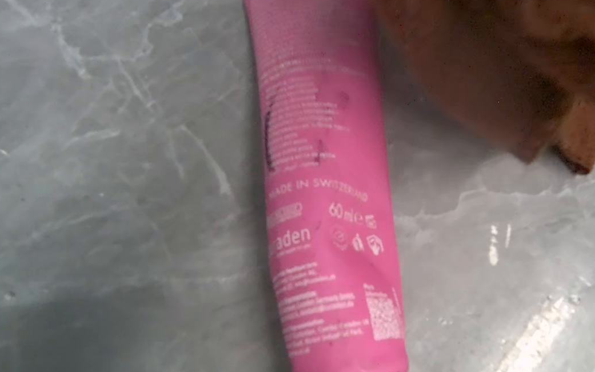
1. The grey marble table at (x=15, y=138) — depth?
It's 14.1 cm away.
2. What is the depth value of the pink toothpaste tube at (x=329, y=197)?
I'd say 10.4 cm.
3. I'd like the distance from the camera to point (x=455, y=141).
About 12.7 cm.
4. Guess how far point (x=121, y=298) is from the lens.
Somewhere near 12.1 cm.
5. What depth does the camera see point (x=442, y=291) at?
Looks like 11.1 cm.
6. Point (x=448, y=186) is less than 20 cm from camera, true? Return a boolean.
True
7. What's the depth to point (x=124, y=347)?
The depth is 11.6 cm.
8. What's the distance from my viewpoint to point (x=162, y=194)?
Point (x=162, y=194) sits about 13.0 cm away.
